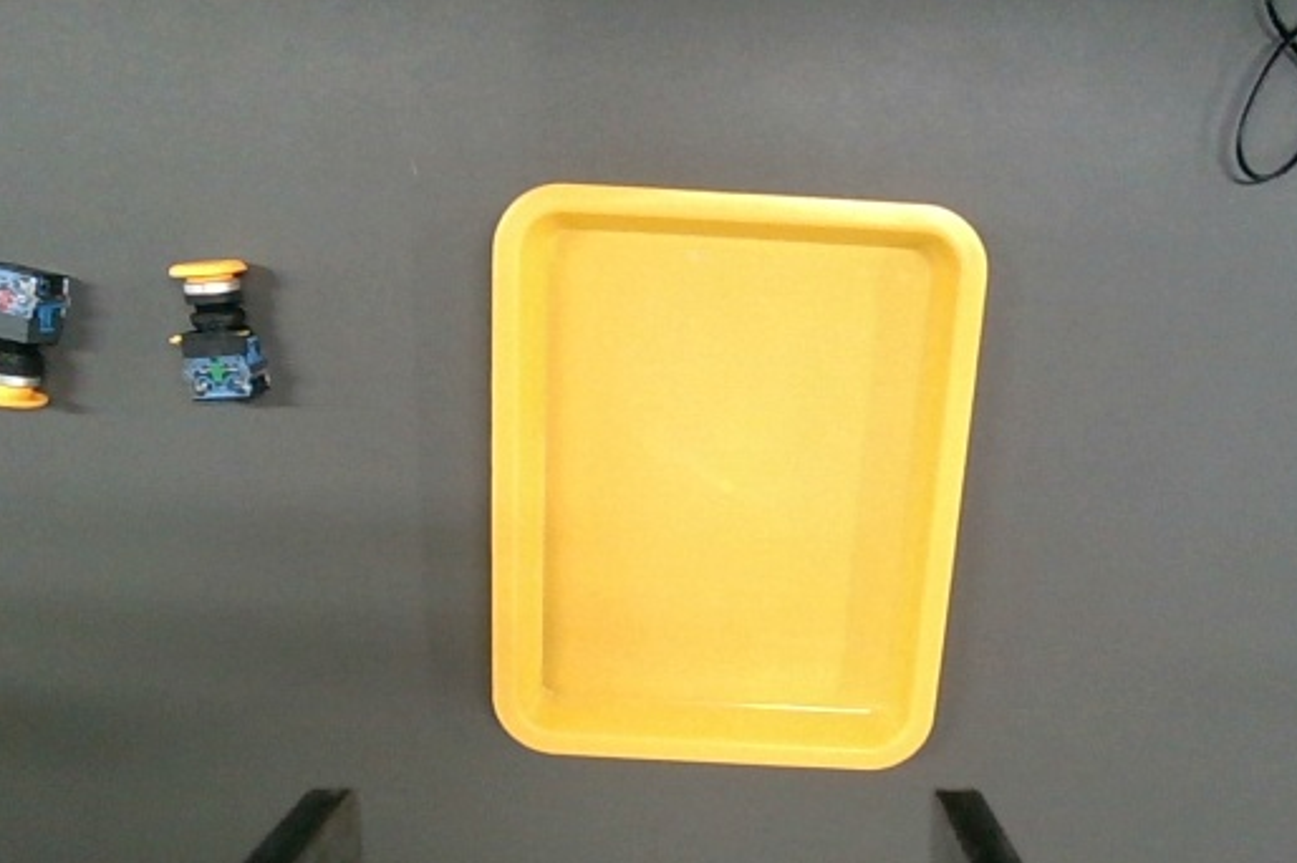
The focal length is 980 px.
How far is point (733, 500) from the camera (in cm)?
58.1
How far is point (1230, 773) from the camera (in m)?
0.621
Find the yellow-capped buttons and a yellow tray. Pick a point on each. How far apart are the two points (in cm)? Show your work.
Yellow-capped buttons: at (11, 326), depth ≈ 54.0 cm
Yellow tray: at (735, 225), depth ≈ 53.4 cm
Difference across the image ≈ 40.8 cm
Depth difference = 54.0 - 53.4 = 0.6 cm
Distance = √(difference across the image² + depth difference²) = √(40.8² + 0.6²) = 40.8 cm
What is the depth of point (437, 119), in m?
0.537
